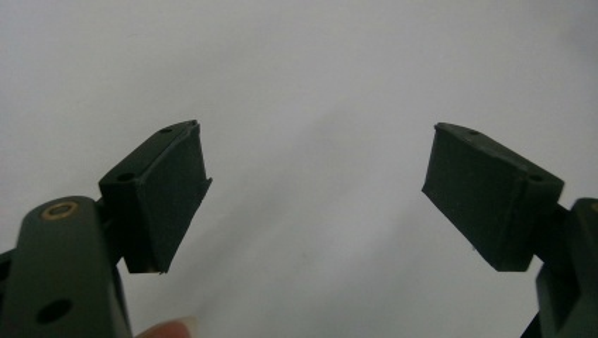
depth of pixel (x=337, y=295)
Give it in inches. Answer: 5.6 in
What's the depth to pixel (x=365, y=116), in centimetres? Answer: 17.6 cm
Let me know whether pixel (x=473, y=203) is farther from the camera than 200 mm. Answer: No
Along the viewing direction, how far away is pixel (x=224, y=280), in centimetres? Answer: 13.5 cm
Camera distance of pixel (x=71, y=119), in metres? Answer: 0.147 m
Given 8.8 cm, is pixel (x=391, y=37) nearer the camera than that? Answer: No
